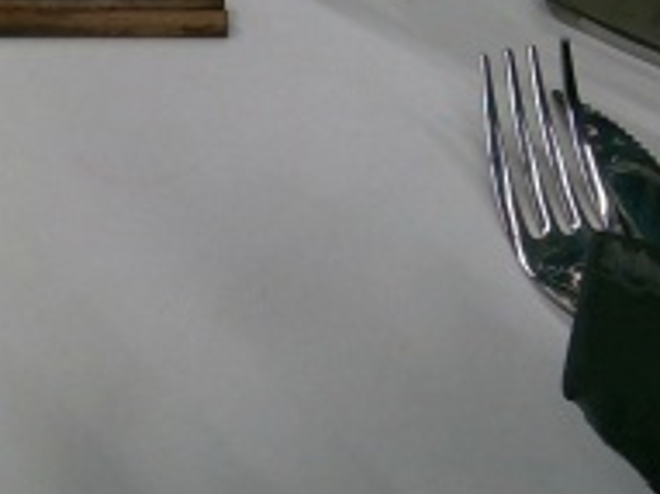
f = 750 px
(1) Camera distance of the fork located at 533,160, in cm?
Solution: Approximately 17.9 cm
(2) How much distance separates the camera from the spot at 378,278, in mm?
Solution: Approximately 159 mm
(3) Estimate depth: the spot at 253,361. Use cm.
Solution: Approximately 14.6 cm
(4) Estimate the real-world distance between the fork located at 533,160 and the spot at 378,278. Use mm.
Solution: Approximately 48 mm
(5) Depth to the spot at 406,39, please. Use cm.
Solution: Approximately 20.4 cm
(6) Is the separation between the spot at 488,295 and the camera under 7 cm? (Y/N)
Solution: N
